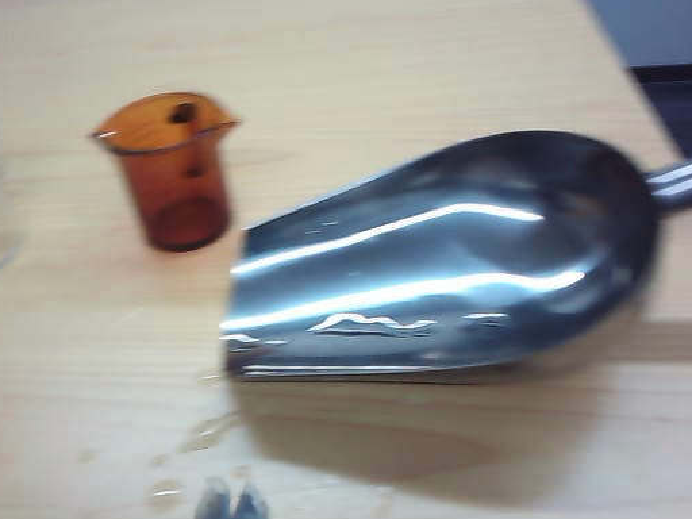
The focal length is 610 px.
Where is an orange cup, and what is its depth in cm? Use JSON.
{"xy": [169, 168], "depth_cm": 28.3}
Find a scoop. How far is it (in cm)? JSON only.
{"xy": [446, 262], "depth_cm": 25.5}
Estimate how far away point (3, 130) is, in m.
0.445
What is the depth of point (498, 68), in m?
0.417
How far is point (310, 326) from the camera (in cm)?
25.0
